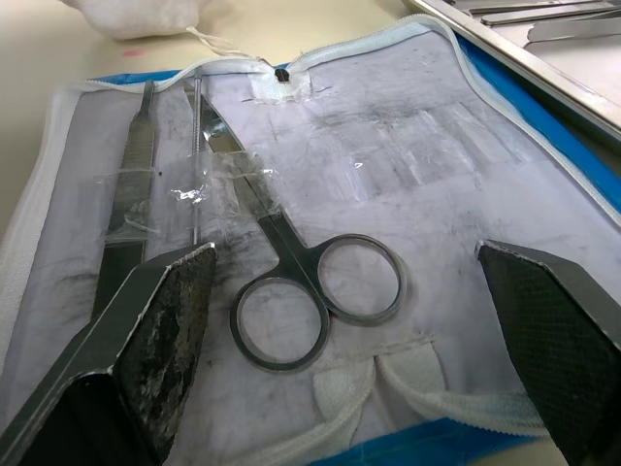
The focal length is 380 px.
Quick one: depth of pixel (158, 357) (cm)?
6.5
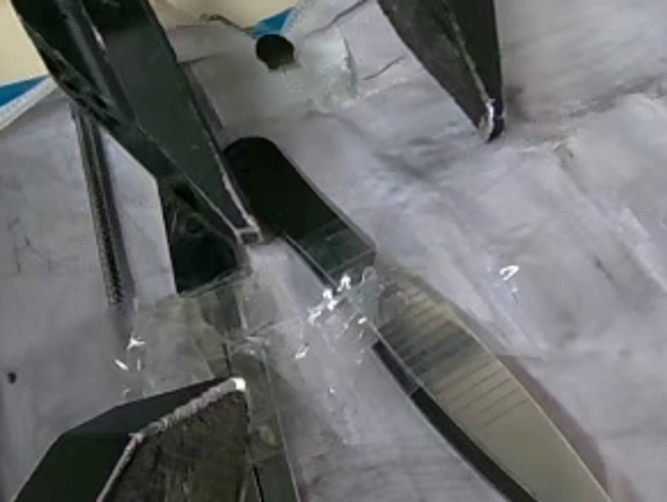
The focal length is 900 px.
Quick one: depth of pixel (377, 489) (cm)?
10.3
